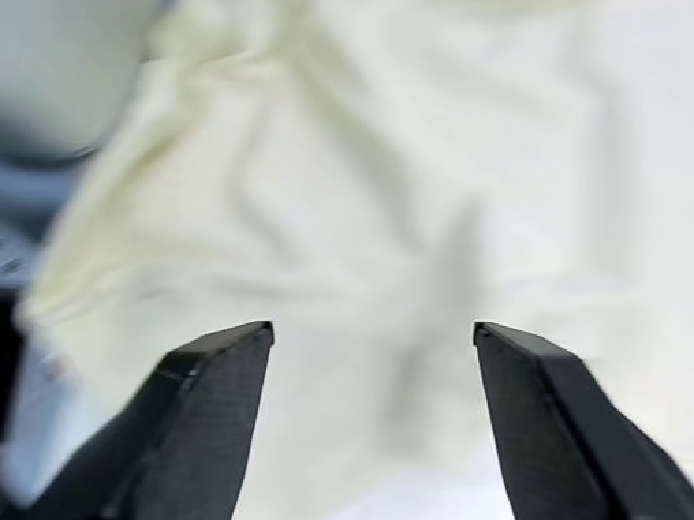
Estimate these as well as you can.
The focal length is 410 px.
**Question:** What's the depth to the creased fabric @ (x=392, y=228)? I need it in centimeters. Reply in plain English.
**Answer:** The distance from the camera to the creased fabric @ (x=392, y=228) is 19.2 cm.

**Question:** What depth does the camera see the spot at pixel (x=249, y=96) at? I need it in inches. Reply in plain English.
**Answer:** Relative to the camera, the spot at pixel (x=249, y=96) sits at a depth of 8.5 in.

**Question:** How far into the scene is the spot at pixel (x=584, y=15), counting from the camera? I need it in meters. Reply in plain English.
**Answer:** The depth of the spot at pixel (x=584, y=15) is 0.249 m.

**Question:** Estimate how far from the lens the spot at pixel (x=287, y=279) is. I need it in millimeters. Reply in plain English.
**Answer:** Seen from the camera, the spot at pixel (x=287, y=279) lies at a depth of 181 mm.

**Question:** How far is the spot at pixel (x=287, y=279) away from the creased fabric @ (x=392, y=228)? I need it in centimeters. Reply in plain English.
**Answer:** The actual distance between the spot at pixel (x=287, y=279) and the creased fabric @ (x=392, y=228) is close to 5.3 cm.

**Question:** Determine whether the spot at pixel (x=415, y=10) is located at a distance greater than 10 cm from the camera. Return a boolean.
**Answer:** True

